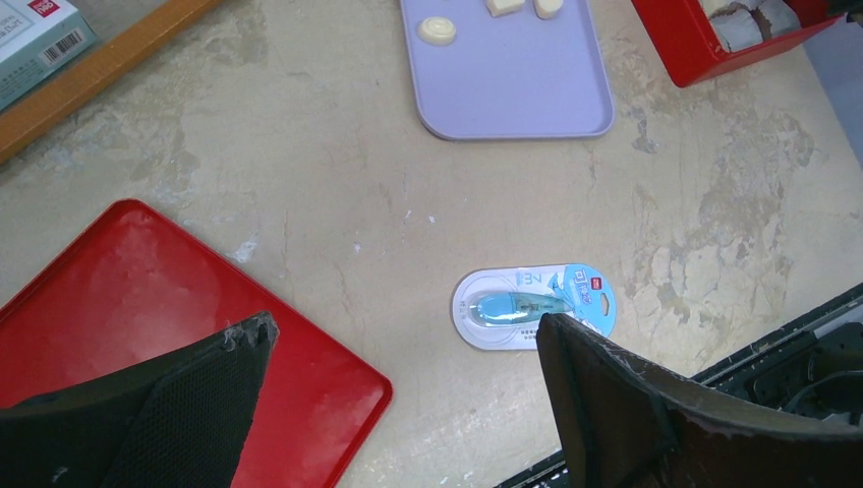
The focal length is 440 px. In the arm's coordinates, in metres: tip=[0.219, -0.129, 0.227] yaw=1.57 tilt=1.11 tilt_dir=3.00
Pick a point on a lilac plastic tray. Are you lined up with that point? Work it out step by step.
Lilac plastic tray: pixel (511, 83)
Spot straight below the gripper: (351, 346)
Gap right in the picture: about 0.146 m
Gap up in the picture: about 0.262 m
Picture right, in the arm's axes = (cos(yaw), sin(yaw)) = (cos(1.57), sin(1.57)) = (0.001, 1.000)
Picture up, in the arm's axes = (-sin(yaw), cos(yaw)) = (-1.000, 0.001)
Move = gap right * picture right + gap up * picture up = 0.146 * (0.001, 1.000) + 0.262 * (-1.000, 0.001) = (-0.262, 0.146) m
Goal = tip + move = (0.219, -0.129) + (-0.262, 0.146) = (-0.043, 0.017) m
Distance to move = sqrt((-0.262)^2 + 0.146^2) = 0.300 m
Lined up (within 0.02 m)? 0.300 >= 0.02, so no
